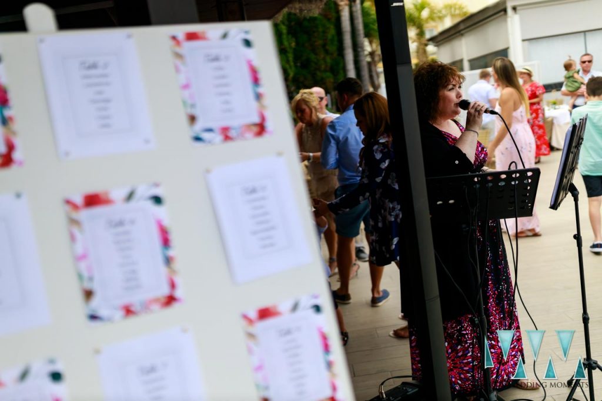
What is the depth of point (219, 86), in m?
1.34
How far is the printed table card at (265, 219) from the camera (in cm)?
132.6
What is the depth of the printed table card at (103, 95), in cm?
123.2
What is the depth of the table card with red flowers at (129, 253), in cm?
121.7
